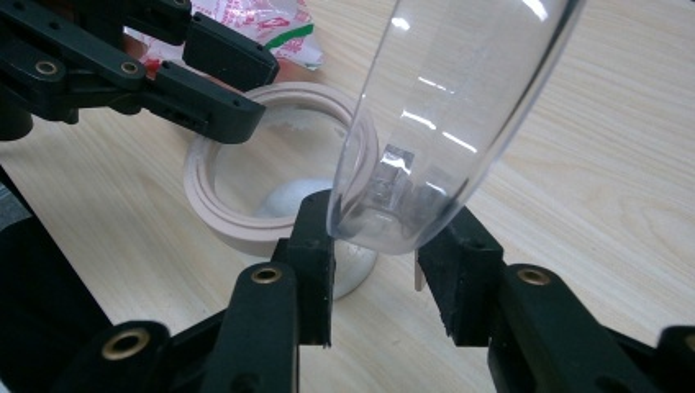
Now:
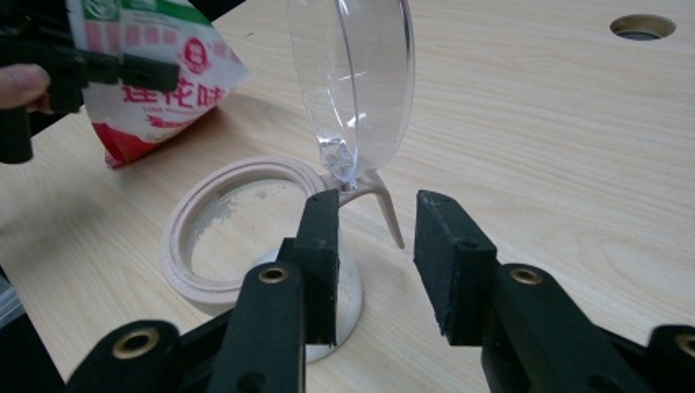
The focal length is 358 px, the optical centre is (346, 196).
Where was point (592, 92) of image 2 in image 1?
[652, 55]
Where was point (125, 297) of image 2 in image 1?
[145, 208]
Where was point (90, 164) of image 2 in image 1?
hidden
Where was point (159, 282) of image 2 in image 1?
[183, 197]
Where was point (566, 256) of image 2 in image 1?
[609, 217]
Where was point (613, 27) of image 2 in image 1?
out of view
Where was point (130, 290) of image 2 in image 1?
[150, 202]
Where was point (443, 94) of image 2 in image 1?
hidden
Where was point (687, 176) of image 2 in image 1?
out of view
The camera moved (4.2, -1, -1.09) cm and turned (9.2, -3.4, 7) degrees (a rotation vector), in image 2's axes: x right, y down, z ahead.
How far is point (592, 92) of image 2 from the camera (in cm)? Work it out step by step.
Match in image 1: (652, 55)
Lens distortion: small
With the camera's turn undone = (652, 55) rotated by (-9.2, 3.4, -7) degrees = (655, 76)
Shift in x = 655 - 592 = 63 px
Pixels from centre = 655 - 346 = 309 px
Depth = (focal length · move right - pixels from centre · move ahead) / shift = (358 · 4.2 - 309 · (-1.09)) / 63 = (1503.6 - (-336.81)) / 63 = 1840.41 / 63 = 29.2 cm
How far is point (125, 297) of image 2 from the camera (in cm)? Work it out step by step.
Match in image 1: (145, 208)
Lens distortion: small
With the camera's turn undone = (145, 208) rotated by (-9.2, 3.4, -7) degrees = (174, 288)
Shift in x = 174 - 125 = 49 px
Pixels from centre = 174 - 346 = -172 px
Depth = (focal length · move right - pixels from centre · move ahead) / shift = (358 · 4.2 - (-172) · (-1.09)) / 49 = (1503.6 - 187.48) / 49 = 1316.12 / 49 = 26.9 cm
